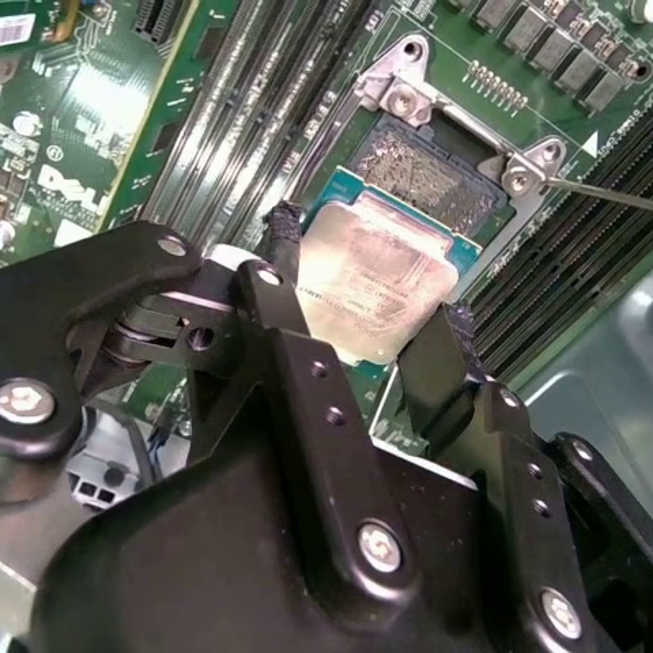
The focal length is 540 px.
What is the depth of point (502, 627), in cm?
6.6
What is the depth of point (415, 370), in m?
0.147
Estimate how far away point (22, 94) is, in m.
0.168
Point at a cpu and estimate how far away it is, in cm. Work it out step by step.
Position in the image: (382, 265)
Edge pixels: (301, 239), (430, 313)
Size in pixels = √((430 − 301)² + (313 − 239)²) = 149 px
Real size ≈ 4.1 cm
Distance = focal length × real size / size in pixels = 540 × 4.1 / 149 = 14.9 cm
